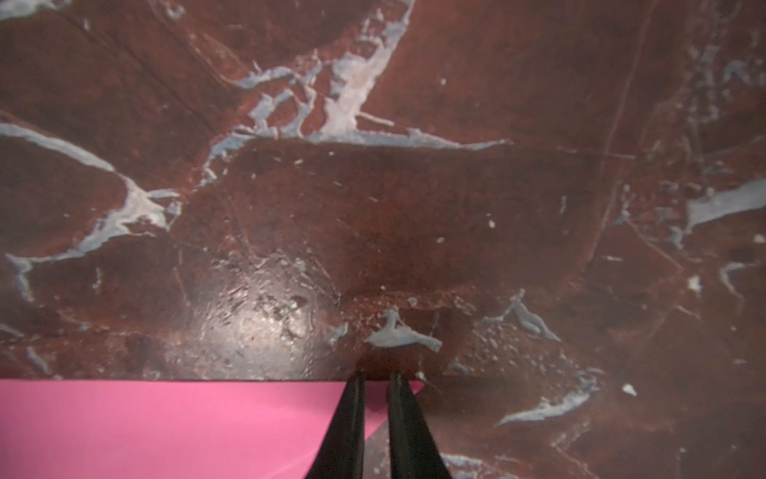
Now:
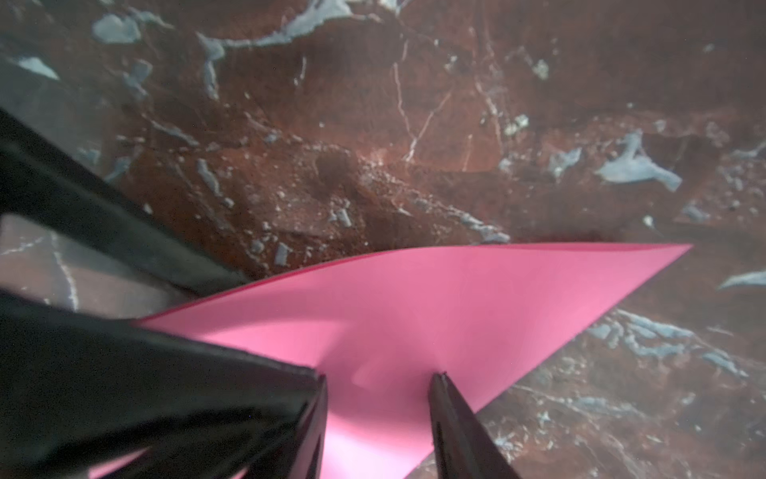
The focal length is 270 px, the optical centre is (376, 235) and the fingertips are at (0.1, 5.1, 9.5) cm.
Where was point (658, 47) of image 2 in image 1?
[396, 242]
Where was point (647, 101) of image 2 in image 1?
[397, 283]
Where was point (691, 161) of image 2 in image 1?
[447, 327]
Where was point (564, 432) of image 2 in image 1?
out of view
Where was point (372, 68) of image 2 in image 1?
[155, 272]
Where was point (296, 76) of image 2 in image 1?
[94, 281]
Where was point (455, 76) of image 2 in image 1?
[226, 274]
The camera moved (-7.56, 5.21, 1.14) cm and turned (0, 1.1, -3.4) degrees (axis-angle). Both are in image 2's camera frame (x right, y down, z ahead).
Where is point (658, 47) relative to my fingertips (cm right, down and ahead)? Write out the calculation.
In image 1: (396, 242)
Lens distortion: small
Corrected for the turn = (396, 242) rotated by (0, -1.1, 3.4) degrees = (390, 243)
Parallax in x = 390 - 658 = -268 px
Pixels from centre = 390 - 376 = 14 px
Depth = (focal length * move right - pixels from centre * move ahead) / parallax = (270 * (-7.56) - 14 * 1.14) / (-268) = (-2041.2 - 15.96) / (-268) = -2057.16 / (-268) = 7.7 cm
Right of the camera ~ 8.1 cm
Down from the camera ~ -5.0 cm
Offset = (right, down, depth) - fingertips = (8.1, -5.0, 7.7) - (0.1, 5.1, 9.5) = (8.0, -10.1, -1.8) cm
Would closing now pinch that exact spot? no
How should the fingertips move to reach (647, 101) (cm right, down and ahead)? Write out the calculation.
In image 1: (397, 283)
Lens distortion: small
Corrected for the turn = (397, 283) rotated by (0, -1.1, 3.4) degrees = (389, 284)
Parallax in x = 389 - 647 = -258 px
Pixels from centre = 389 - 376 = 13 px
Depth = (focal length * move right - pixels from centre * move ahead) / parallax = (270 * (-7.56) - 13 * 1.14) / (-258) = (-2041.2 - 14.82) / (-258) = -2056.02 / (-258) = 8.0 cm
Right of the camera ~ 8.2 cm
Down from the camera ~ -3.7 cm
Offset = (right, down, depth) - fingertips = (8.2, -3.7, 8.0) - (0.1, 5.1, 9.5) = (8.1, -8.8, -1.5) cm
Would closing now pinch that exact spot? no
